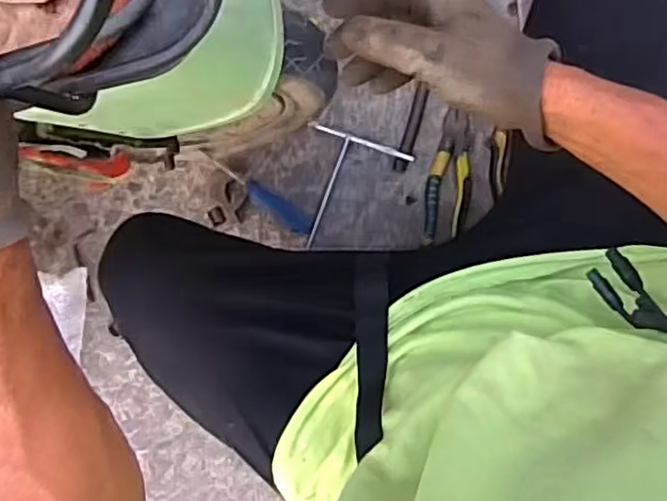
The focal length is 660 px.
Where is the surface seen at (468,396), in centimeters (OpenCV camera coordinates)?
(7.9, 8.6, 38.9)

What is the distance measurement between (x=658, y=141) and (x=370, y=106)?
52.1cm

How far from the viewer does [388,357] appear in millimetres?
541

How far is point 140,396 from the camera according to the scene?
93.3cm

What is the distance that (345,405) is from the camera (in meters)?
0.57

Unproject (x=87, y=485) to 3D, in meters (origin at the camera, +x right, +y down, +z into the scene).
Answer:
(-0.132, 0.125, 0.354)

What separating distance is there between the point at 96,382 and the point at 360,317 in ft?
1.80

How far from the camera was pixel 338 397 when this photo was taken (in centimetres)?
57.0

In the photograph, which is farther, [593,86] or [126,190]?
[126,190]

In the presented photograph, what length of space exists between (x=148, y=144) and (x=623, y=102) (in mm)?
495

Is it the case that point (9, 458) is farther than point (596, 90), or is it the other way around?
point (596, 90)

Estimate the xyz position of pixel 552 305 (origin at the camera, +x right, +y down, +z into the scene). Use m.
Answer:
(0.162, 0.041, 0.490)

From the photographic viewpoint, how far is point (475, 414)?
1.245 feet

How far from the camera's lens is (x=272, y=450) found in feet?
1.91

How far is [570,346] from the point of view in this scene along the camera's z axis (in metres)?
0.43

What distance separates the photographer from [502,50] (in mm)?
392

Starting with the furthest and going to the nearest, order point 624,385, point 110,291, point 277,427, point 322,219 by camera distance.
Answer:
point 322,219
point 110,291
point 277,427
point 624,385

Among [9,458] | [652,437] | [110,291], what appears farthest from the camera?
[110,291]

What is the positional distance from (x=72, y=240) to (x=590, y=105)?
773mm

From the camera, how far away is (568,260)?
1.817ft

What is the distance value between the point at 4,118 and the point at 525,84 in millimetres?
280

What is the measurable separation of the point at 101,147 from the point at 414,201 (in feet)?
1.29
